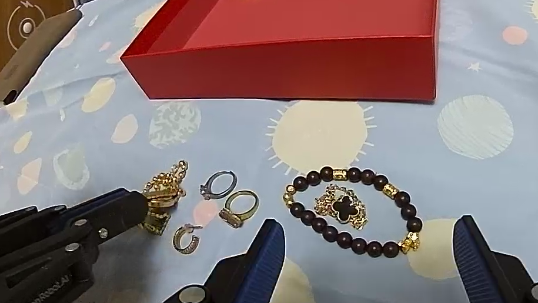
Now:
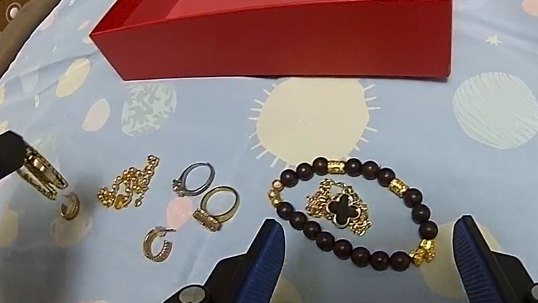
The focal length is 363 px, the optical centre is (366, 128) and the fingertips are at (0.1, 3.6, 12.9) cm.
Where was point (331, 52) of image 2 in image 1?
[335, 79]
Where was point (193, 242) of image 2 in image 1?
[216, 237]
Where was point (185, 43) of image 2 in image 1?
[206, 68]
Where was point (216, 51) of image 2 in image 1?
[236, 77]
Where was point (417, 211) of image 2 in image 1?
[405, 210]
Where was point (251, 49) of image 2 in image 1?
[265, 75]
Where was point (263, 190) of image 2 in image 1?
[278, 193]
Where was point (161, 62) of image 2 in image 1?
[185, 84]
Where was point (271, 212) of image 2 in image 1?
[284, 212]
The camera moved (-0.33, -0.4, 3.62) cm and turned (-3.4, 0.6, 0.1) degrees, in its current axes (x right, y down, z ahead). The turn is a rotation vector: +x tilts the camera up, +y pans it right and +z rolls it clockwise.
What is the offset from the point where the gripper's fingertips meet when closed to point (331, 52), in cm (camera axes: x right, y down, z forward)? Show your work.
In image 1: (335, 79)
Lens distortion: small
Corrected for the turn = (335, 79) rotated by (3.4, -0.6, -0.1) degrees = (331, 57)
Shift in y = 57 - 52 = 5 px, too small to triangulate
Depth by eye ~ 18.3 cm
Right of the camera = (x - centre x) * depth / focal length = (331 - 366) * 18.3 / 363 = -1.8 cm
Down from the camera = (y - centre y) * depth / focal length = (52 - 128) * 18.3 / 363 = -3.8 cm
From the fingertips = (right, down, depth) - fingertips = (-1.8, -3.8, 18.3) - (0.1, 3.6, 12.9) = (-1.9, -7.4, 5.4) cm
If I closed now, would that point be between the fingertips? no
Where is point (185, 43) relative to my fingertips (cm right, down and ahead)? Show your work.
In image 1: (206, 68)
Lens distortion: too large to triangulate
Depth by eye ~ 19.1 cm
Right of the camera ~ -10.7 cm
Down from the camera ~ -5.0 cm
From the fingertips = (right, down, depth) - fingertips = (-10.7, -5.0, 19.1) - (0.1, 3.6, 12.9) = (-10.8, -8.6, 6.2) cm
If I closed now, would that point be between the fingertips? no
